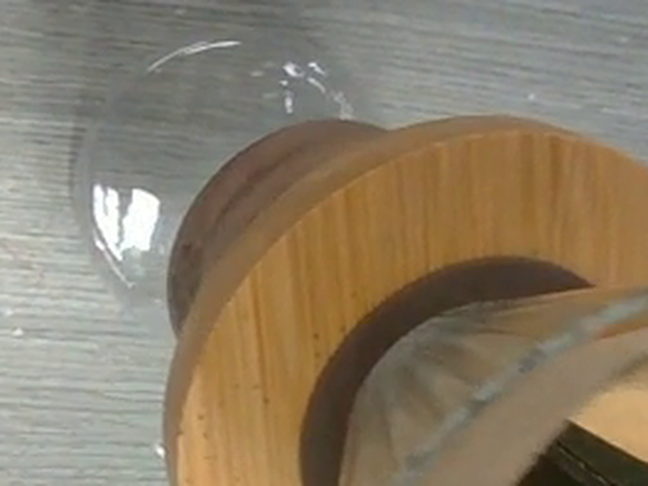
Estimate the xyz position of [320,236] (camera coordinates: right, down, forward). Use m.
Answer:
(-0.001, -0.001, 0.158)

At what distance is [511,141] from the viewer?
16.4 cm

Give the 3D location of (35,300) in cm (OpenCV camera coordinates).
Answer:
(-8.3, 1.7, 29.6)

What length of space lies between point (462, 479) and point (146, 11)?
20.4 centimetres

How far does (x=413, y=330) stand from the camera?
0.17 m

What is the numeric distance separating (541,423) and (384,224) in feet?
0.19

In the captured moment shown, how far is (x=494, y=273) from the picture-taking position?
6.70 inches

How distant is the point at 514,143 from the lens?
164 millimetres

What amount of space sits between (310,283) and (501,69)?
0.18m

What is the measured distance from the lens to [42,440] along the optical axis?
0.31 metres

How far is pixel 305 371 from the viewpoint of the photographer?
16.4 centimetres

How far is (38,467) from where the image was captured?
314 mm

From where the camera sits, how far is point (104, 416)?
0.32m

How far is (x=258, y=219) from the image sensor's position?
0.16 m

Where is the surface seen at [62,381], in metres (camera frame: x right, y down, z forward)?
(-0.078, 0.041, 0.308)
